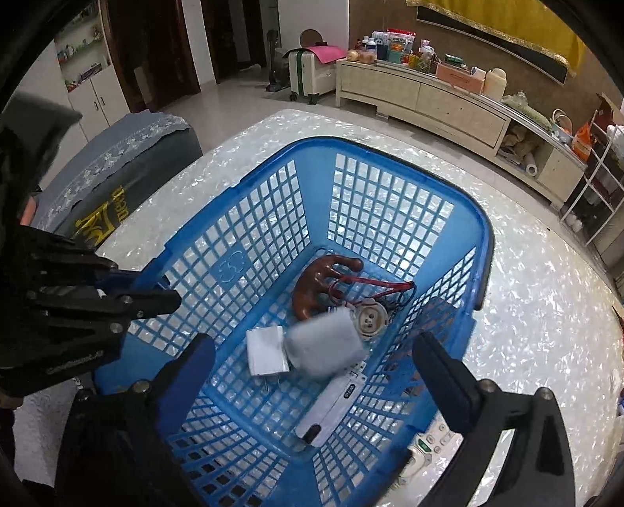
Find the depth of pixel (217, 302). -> 20.4 centimeters
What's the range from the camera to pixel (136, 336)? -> 13.4 centimeters
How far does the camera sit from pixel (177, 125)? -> 63.6 centimeters
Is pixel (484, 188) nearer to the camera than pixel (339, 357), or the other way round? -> pixel (339, 357)
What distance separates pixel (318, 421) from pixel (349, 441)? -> 4.7 centimeters
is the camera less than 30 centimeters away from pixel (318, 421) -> yes
